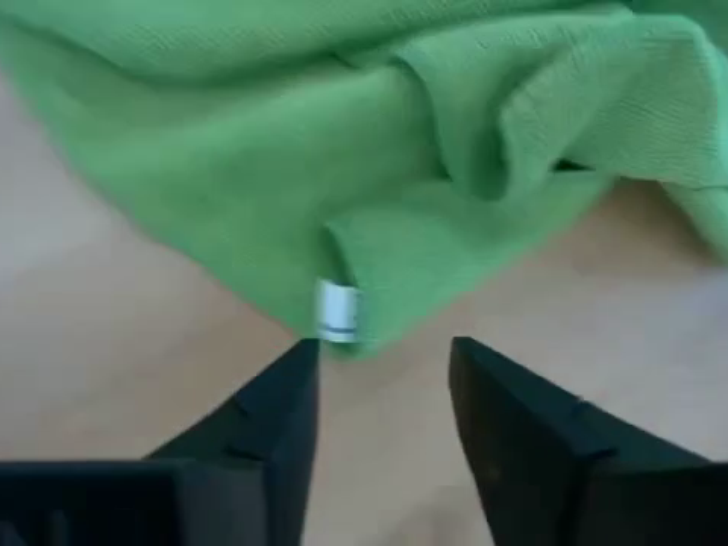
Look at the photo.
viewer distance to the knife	no knife visible
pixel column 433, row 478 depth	0.188 m
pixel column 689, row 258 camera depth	0.216 m
